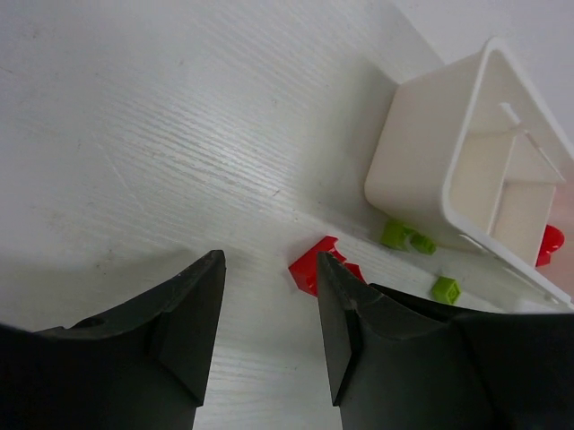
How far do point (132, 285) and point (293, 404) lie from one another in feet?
0.39

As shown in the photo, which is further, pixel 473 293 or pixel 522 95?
pixel 473 293

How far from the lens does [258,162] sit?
174 mm

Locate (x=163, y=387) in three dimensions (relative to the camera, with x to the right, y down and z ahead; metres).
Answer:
(-0.027, 0.037, 0.076)

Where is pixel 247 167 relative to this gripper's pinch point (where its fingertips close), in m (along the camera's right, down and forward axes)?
(-0.014, -0.042, 0.021)

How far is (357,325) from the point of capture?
0.08m

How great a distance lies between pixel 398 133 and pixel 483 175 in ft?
0.28

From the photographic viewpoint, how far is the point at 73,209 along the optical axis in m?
0.13

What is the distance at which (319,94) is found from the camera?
190 millimetres

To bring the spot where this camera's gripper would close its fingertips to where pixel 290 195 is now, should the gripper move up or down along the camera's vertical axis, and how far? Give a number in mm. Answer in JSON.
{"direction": "up", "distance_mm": 29}

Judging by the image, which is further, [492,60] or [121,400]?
[492,60]

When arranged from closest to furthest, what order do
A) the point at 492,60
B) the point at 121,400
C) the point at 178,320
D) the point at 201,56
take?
the point at 121,400 → the point at 178,320 → the point at 201,56 → the point at 492,60

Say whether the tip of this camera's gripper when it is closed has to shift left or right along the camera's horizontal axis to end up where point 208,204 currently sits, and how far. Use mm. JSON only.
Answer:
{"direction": "left", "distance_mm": 31}

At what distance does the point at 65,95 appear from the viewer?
12.7 cm

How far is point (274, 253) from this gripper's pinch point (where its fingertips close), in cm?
3.6

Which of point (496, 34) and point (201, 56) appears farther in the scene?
point (496, 34)

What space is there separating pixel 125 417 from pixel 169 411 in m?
0.02

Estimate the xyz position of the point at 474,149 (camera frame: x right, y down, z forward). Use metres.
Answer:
(0.134, -0.051, 0.251)

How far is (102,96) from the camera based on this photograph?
0.13 metres

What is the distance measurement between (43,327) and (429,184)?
172 millimetres

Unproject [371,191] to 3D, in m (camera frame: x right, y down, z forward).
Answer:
(0.048, -0.017, 0.206)

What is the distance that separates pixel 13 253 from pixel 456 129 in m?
0.19

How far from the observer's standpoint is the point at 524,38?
0.31 metres

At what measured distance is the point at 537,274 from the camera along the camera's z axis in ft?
0.74

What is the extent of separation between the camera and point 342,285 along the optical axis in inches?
4.06

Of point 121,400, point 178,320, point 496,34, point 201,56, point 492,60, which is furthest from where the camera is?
point 496,34

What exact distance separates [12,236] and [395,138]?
0.606ft
